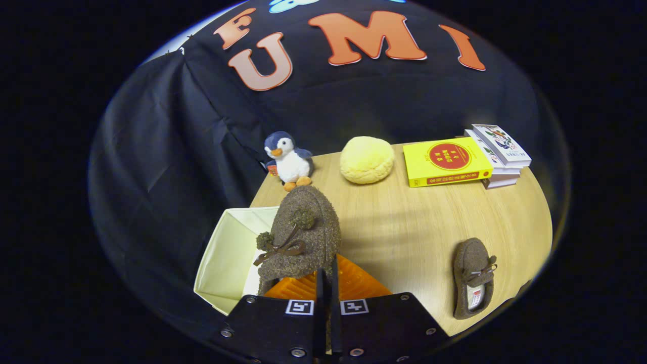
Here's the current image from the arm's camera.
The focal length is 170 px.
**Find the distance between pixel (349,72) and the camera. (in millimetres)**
465

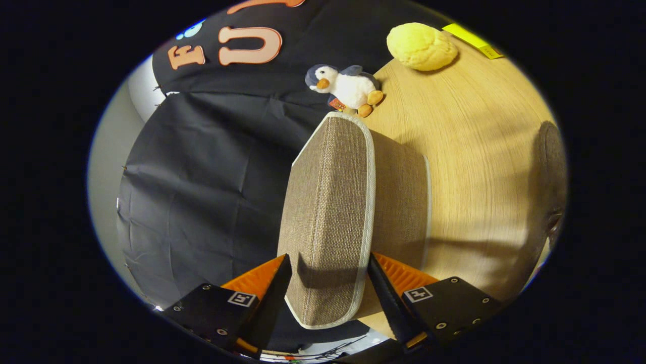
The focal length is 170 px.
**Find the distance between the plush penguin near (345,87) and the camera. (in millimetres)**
364

